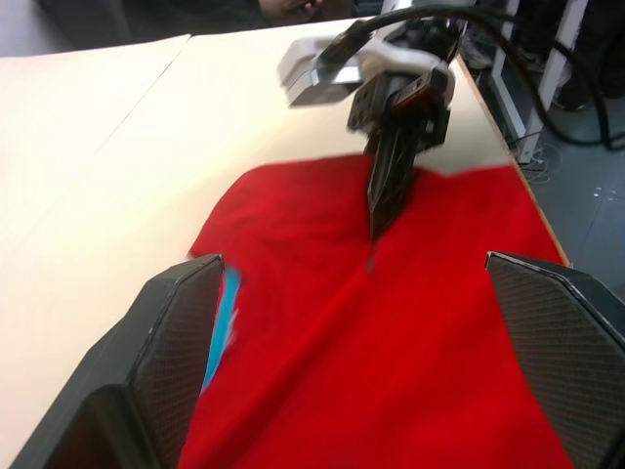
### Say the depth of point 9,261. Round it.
Approximately 29 cm.

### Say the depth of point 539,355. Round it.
Approximately 8 cm.

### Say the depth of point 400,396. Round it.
Approximately 17 cm.

